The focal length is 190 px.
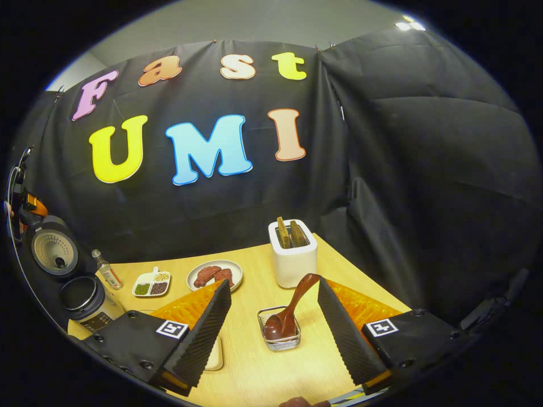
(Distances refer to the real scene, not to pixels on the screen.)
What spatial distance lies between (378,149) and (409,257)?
63.5 centimetres

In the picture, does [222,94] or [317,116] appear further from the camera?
[317,116]

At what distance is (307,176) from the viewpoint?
0.956 m

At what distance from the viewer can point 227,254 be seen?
736 millimetres

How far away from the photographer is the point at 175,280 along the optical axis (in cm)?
55.1

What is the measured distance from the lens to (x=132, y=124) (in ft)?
1.801

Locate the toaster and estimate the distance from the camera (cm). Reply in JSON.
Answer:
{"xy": [293, 255], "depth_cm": 45.6}

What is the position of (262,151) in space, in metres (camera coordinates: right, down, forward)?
(-0.042, -0.284, 0.833)

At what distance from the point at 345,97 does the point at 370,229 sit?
2.827ft

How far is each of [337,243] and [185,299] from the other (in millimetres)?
988

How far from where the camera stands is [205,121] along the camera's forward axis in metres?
0.694

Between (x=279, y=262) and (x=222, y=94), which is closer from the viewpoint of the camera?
(x=279, y=262)

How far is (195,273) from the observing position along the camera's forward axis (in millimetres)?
580

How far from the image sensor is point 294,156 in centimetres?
89.9

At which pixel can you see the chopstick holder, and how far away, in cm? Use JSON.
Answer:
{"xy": [280, 337], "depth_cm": 26.1}

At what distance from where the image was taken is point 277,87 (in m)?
0.798

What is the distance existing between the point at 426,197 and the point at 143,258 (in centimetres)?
134.4

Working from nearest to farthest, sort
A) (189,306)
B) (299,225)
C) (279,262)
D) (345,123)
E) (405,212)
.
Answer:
(189,306), (279,262), (299,225), (405,212), (345,123)

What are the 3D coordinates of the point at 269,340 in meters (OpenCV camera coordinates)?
(-0.005, 0.301, 0.255)
